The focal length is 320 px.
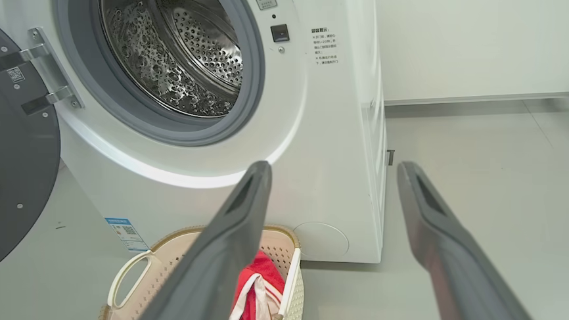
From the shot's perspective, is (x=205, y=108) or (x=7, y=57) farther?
(x=205, y=108)

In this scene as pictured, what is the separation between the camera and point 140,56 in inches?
30.32

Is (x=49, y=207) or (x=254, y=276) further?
(x=49, y=207)

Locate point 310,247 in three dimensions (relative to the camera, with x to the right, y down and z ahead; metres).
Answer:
(0.047, 0.164, 0.608)

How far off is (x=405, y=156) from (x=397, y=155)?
0.084ft

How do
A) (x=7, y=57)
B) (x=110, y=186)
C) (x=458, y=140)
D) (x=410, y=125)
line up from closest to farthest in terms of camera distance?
(x=7, y=57), (x=110, y=186), (x=458, y=140), (x=410, y=125)

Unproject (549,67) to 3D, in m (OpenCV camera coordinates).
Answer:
(0.755, -0.268, 0.837)

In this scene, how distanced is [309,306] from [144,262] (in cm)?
41.8

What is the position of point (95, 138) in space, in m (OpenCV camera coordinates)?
(-0.333, -0.038, 0.603)

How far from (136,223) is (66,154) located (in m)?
0.18

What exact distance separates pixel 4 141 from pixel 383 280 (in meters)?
0.64

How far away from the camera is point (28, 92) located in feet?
1.69

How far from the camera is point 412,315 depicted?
52.0 cm

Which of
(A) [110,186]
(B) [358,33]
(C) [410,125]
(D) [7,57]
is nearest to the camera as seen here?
(B) [358,33]

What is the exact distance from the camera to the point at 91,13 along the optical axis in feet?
1.75

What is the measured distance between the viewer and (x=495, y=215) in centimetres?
65.3

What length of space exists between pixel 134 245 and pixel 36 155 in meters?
0.30

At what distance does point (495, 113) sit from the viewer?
0.99 metres

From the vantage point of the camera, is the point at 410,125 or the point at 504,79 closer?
the point at 504,79

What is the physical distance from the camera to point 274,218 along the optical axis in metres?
0.58

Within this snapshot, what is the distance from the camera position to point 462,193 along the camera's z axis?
73.0cm

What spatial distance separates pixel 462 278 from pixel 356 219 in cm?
48.8

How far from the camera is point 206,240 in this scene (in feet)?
0.26
